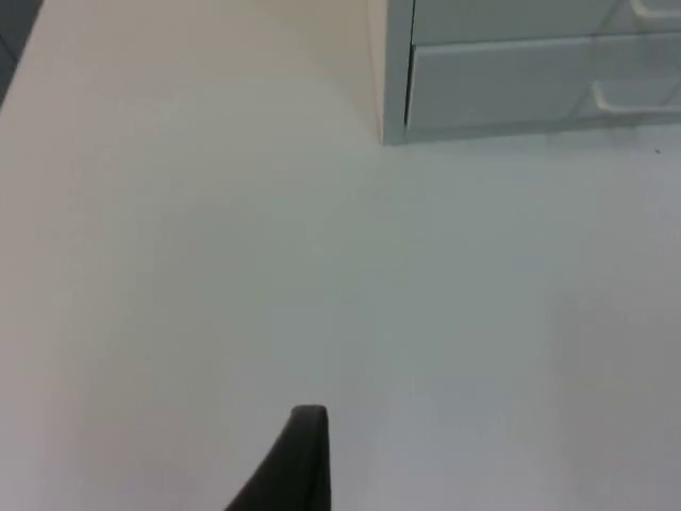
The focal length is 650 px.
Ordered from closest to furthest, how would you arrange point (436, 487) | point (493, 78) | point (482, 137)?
1. point (436, 487)
2. point (493, 78)
3. point (482, 137)

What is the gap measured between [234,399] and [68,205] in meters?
0.19

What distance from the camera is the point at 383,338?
0.42 meters

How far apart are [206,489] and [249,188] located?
0.21m

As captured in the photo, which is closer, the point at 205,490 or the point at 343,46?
the point at 205,490

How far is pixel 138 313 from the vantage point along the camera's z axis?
429 millimetres

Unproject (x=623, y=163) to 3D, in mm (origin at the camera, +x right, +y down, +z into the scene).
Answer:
(201, -75, 476)

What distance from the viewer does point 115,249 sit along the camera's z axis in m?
0.45

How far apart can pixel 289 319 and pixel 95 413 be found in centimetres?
13.0

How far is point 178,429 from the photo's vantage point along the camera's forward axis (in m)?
0.39

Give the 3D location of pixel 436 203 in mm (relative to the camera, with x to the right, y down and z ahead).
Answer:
(65, -45, 464)

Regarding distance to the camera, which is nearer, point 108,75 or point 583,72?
point 583,72

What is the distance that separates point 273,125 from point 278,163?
1.45 inches

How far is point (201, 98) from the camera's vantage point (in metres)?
0.52

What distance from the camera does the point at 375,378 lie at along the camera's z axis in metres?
0.40

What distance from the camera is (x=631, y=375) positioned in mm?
402

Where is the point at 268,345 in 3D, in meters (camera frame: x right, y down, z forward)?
(-0.049, 0.050, 0.416)

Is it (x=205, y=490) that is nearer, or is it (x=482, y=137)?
(x=205, y=490)

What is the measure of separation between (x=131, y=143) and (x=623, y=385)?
1.253 feet

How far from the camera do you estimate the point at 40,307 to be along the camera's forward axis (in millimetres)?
432

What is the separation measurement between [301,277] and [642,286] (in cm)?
22.3

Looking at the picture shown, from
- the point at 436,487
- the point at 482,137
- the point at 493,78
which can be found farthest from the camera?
the point at 482,137

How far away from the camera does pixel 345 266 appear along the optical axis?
44.2 centimetres
